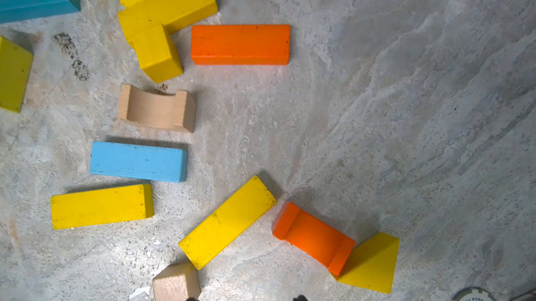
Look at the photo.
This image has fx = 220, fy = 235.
will need to grip the long yellow block located at <251, 200>, how wide is it
In metres, please. Reply in plain English. Approximately 0.029 metres.
What is the real-world size of the long yellow block located at <251, 200> at its longest (metres)? Reply in plain English. Roughly 0.090 metres at its longest.
